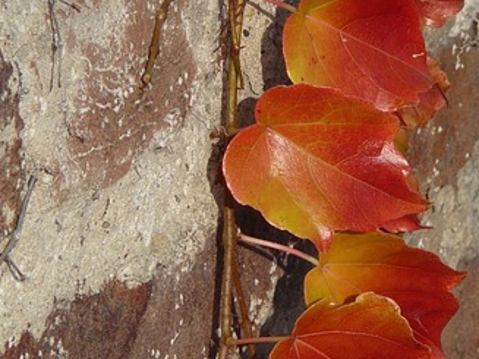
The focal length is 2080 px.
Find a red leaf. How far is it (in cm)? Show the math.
Location: (321, 164)
Opposite edges: (232, 141), (426, 202)
Size in pixels = √((426 - 232)² + (202 - 141)²) = 203 px
Actual size ≈ 7.0 cm
Depth = focal length × actual size / size in pixels = 2080 × 7.0 / 203 = 71.7 cm
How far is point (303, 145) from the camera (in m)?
0.71
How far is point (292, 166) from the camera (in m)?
0.71
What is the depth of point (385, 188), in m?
0.72
